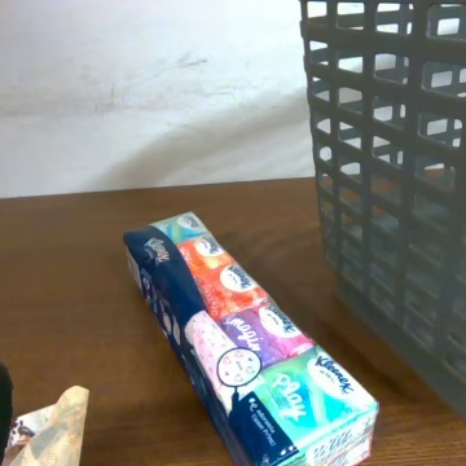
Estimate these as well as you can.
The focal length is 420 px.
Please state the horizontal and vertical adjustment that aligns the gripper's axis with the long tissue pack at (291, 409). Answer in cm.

1.7 cm right, 10.7 cm down

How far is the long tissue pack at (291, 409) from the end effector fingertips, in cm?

Around 13.8 cm

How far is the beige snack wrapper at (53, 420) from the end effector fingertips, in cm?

Around 14.5 cm

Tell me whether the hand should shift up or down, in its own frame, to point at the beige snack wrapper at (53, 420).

Down

